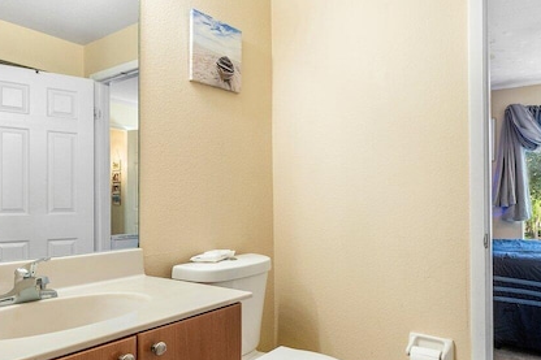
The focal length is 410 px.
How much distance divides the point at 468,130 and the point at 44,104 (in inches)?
60.1

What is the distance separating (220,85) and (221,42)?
0.19 meters

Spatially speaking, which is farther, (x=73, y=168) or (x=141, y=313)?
(x=73, y=168)

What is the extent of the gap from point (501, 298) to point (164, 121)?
256 centimetres

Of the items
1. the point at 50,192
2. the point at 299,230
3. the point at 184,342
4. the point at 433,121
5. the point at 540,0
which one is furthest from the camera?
the point at 540,0

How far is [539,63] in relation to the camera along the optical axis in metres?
3.67

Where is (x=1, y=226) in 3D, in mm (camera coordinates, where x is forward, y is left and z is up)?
(1313, 800, -147)

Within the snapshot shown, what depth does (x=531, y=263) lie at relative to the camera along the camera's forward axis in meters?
2.66

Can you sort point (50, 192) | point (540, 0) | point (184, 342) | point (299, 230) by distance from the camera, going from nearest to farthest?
point (184, 342)
point (50, 192)
point (299, 230)
point (540, 0)

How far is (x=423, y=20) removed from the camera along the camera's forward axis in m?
1.73

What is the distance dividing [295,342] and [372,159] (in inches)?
40.5

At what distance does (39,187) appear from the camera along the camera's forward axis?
1.39 m

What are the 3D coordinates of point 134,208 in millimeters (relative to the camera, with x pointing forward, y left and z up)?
(1605, 507, -114)

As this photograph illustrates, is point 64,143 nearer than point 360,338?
Yes

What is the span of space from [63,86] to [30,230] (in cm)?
49

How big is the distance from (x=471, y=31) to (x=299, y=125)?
89 centimetres

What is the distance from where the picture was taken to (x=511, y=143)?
4410 mm

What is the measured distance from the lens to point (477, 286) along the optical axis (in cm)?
151

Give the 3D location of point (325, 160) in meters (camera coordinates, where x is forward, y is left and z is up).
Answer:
(2.01, -0.28, 0.09)

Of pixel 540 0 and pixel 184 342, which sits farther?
pixel 540 0

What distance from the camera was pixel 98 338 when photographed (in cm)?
86

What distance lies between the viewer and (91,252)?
1.48 meters

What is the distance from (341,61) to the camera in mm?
1979
